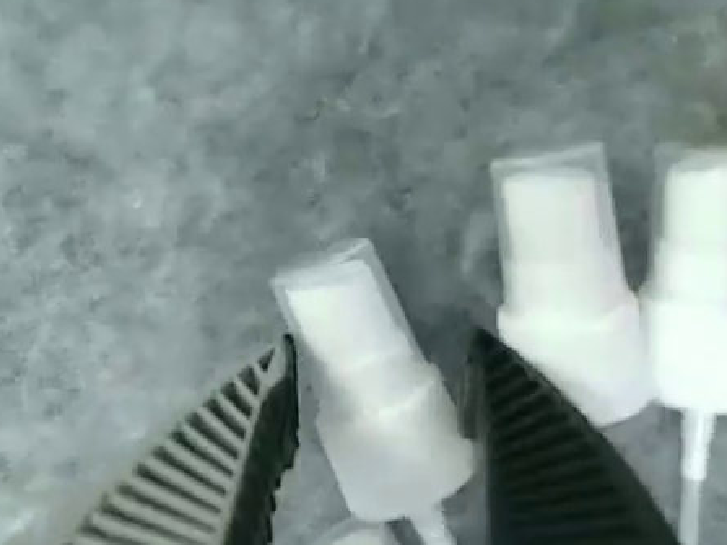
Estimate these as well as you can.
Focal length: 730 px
Euclidean the surface at (674, 113)–the surface at (31, 187) (meters)	0.102
lens-to-surface at (267, 130) distance (meters)	0.115
the surface at (444, 264) camera distance (meters)	0.122
the surface at (8, 479) distance to camera (meters)	0.129
lens-to-surface at (31, 187) distance (meters)	0.116
the surface at (639, 321) distance from the surface at (444, 264) (meters)	0.034
range the surface at (8, 479) to the surface at (301, 532) (meters)	0.052
estimated depth of the surface at (639, 321) (meters)	0.121
